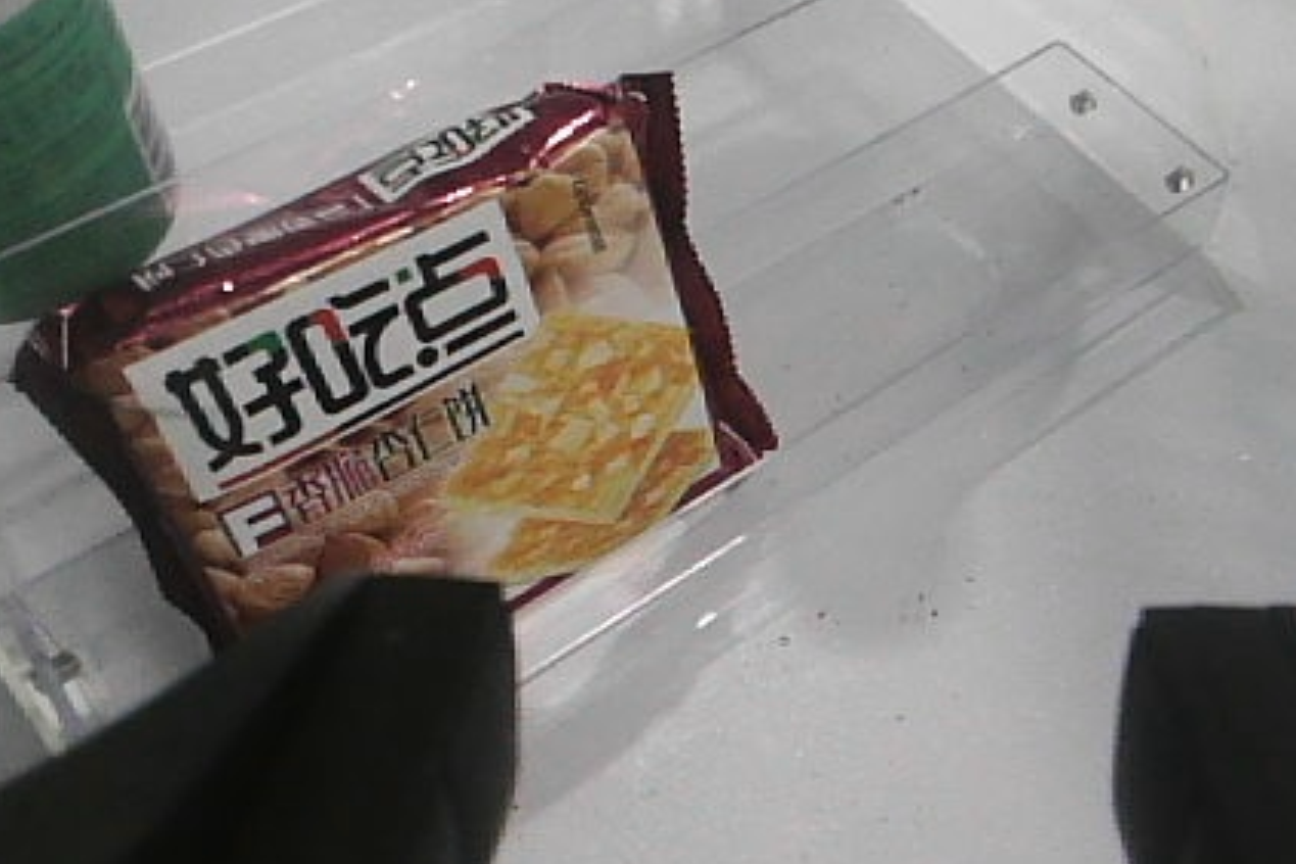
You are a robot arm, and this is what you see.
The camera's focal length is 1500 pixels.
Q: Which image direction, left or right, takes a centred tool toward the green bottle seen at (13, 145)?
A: Left.
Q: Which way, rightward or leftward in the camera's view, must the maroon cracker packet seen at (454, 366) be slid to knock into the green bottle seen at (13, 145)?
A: Leftward.
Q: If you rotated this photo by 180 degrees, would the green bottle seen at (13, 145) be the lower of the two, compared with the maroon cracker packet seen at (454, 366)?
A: Yes.
